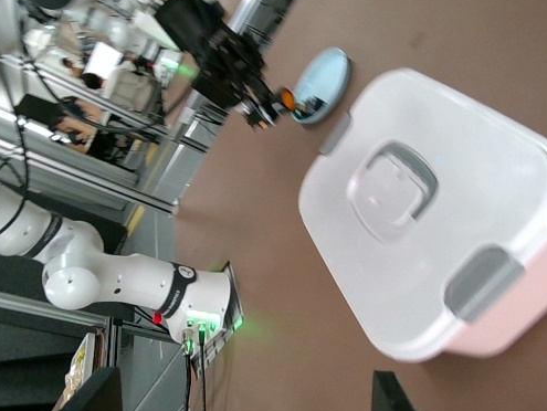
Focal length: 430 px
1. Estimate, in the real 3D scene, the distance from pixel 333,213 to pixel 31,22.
Roughly 46.1 centimetres.
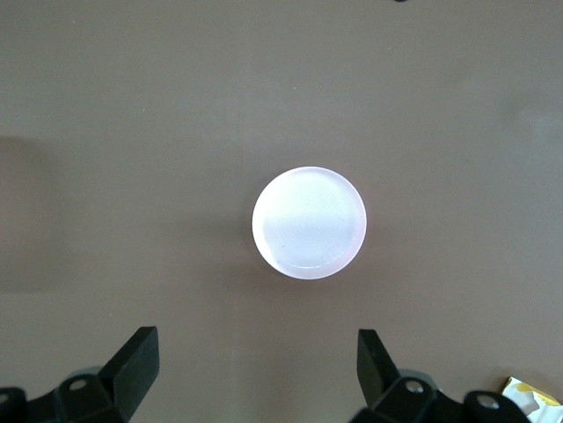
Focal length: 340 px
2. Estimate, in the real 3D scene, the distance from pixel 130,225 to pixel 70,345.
Roughly 24.5 centimetres.
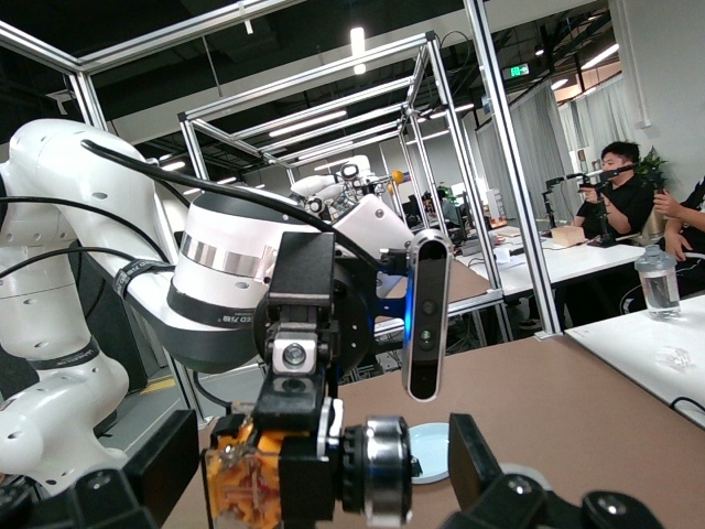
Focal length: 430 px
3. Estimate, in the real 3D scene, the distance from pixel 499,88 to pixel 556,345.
Roughly 73.3 centimetres.
